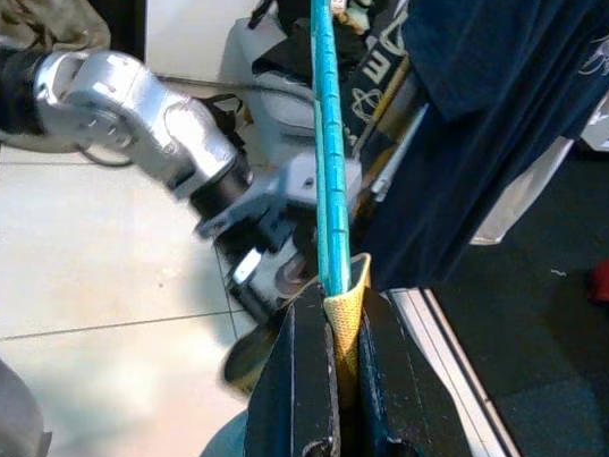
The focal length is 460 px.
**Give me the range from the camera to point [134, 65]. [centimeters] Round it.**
31 cm.

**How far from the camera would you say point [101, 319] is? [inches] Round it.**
41 in.

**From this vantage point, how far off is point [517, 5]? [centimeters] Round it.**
49 cm.

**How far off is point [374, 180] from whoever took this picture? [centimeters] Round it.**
66 cm.

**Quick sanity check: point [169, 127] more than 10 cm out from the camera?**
Yes.

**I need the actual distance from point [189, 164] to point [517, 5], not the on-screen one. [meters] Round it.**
0.40 m.

